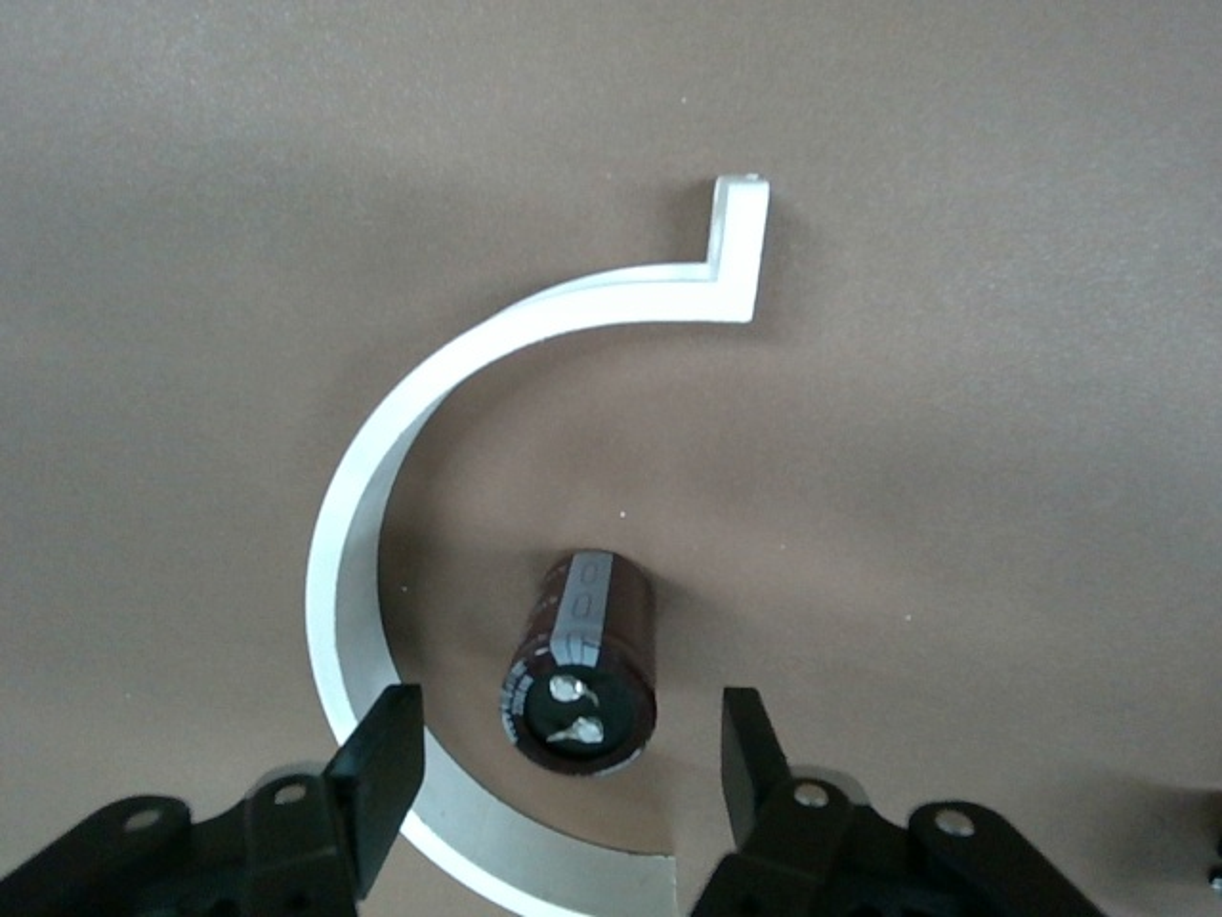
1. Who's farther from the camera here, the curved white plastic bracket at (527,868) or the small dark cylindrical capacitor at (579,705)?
curved white plastic bracket
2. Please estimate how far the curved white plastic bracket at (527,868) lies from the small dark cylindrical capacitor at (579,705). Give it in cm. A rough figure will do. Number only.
8
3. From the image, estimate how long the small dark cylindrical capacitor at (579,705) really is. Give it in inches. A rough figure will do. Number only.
2
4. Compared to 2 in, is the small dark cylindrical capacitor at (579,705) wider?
nope
